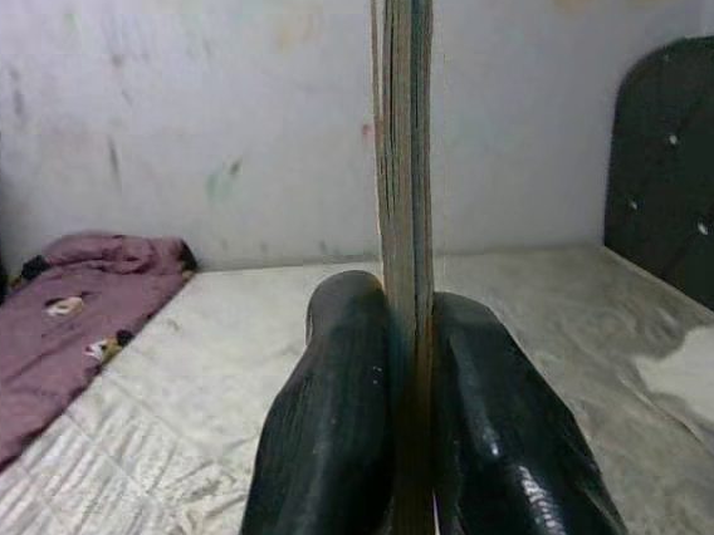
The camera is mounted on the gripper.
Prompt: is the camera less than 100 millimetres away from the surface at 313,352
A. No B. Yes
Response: B

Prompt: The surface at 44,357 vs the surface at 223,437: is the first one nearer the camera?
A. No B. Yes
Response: A

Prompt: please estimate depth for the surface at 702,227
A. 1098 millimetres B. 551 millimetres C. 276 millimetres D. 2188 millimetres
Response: A

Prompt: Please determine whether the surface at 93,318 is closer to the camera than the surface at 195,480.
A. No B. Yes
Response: A

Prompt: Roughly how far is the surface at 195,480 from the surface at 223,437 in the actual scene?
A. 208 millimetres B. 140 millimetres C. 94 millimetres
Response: C

